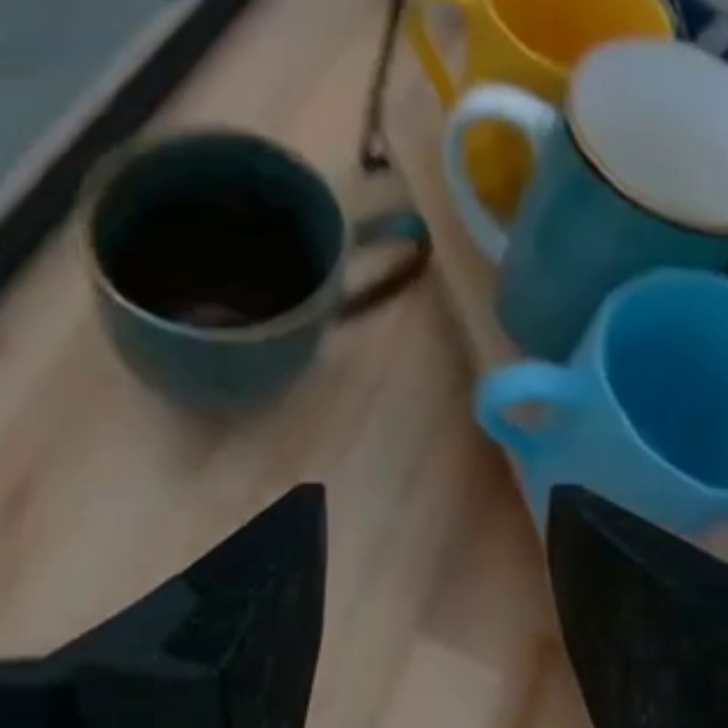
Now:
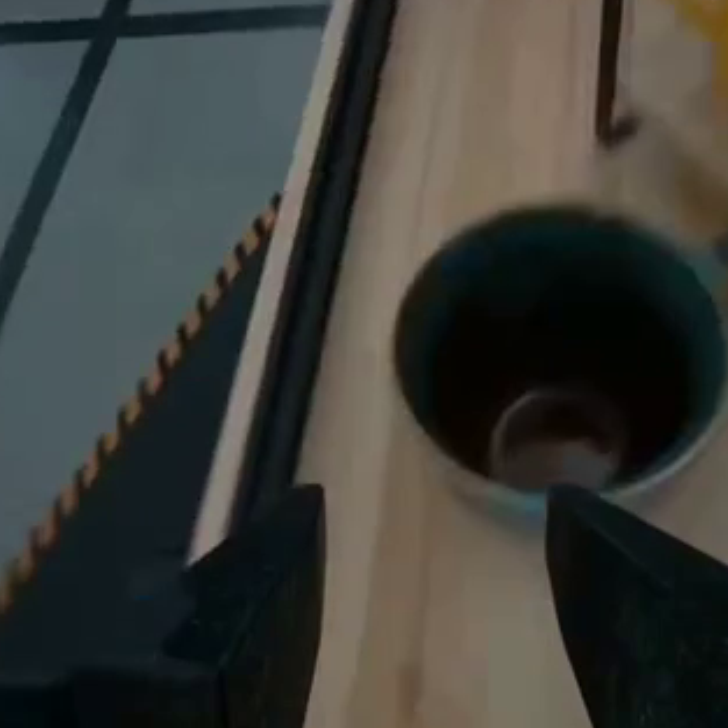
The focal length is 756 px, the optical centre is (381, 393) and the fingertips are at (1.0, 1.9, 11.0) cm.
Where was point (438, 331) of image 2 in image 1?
[147, 202]
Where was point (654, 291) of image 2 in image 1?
[309, 221]
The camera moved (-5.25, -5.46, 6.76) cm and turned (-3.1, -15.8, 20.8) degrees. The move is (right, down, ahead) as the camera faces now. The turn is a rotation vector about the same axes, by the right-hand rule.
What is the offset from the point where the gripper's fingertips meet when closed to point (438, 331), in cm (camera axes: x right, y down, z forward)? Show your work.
Match in image 1: (147, 202)
Lens distortion: small
Corrected for the turn = (147, 202) rotated by (3.1, 15.8, -20.8) degrees = (300, 226)
Shift in x = 300 - 438 = -138 px
Pixels from centre = 300 - 381 = -81 px
Depth = (focal length * move right - pixels from centre * move ahead) / shift = (756 * (-5.25) - (-81) * 6.76) / (-138) = (-3969 - (-547.56)) / (-138) = -3421.44 / (-138) = 24.8 cm
Right of the camera = (x - centre x) * depth / focal length = (438 - 381) * 24.8 / 756 = 1.9 cm
Down from the camera = (y - centre y) * depth / focal length = (331 - 393) * 24.8 / 756 = -2.0 cm
From the fingertips = (right, down, depth) - fingertips = (1.9, -2.0, 24.8) - (1.0, 1.9, 11.0) = (0.9, -3.9, 13.8) cm
Between the fingers? no
